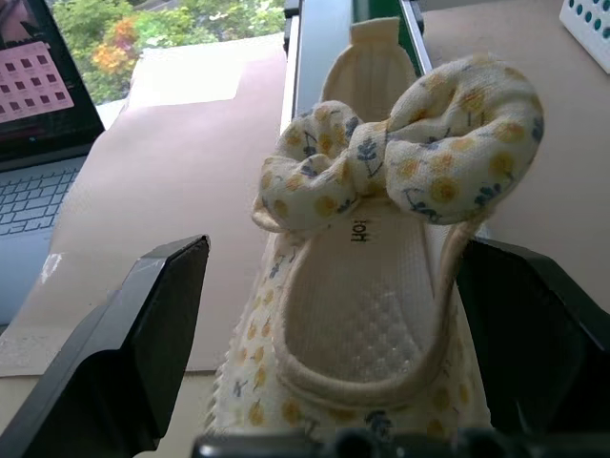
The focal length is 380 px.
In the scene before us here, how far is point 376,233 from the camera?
103 millimetres

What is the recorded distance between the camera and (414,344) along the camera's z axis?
84 mm

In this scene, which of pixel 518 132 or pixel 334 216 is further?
pixel 334 216

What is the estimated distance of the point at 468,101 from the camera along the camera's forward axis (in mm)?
80

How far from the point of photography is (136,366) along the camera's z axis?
0.060 meters

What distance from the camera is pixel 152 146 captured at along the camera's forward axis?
1.232 ft

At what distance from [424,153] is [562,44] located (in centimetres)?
38.8

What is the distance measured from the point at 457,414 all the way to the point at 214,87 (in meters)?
0.422

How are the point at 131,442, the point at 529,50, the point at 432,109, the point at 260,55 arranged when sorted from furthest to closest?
the point at 260,55
the point at 529,50
the point at 432,109
the point at 131,442

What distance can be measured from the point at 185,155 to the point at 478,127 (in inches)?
12.62

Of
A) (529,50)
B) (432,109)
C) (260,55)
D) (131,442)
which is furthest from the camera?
(260,55)

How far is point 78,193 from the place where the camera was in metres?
0.347

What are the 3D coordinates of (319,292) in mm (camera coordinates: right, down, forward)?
(4, 17, 100)

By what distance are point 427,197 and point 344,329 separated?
0.039 metres

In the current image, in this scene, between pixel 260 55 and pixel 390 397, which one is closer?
pixel 390 397

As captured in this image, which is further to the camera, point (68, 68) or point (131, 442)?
point (68, 68)

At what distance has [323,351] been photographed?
90 mm

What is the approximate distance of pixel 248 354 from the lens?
98 millimetres

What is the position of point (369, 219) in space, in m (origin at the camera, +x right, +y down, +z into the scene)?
(0.018, -0.003, 0.104)

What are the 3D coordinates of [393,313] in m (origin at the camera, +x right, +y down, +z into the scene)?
(0.021, 0.020, 0.091)

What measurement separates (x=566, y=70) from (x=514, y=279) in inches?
13.76

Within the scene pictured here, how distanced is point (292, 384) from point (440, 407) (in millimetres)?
32

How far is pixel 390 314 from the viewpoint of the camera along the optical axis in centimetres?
9.1
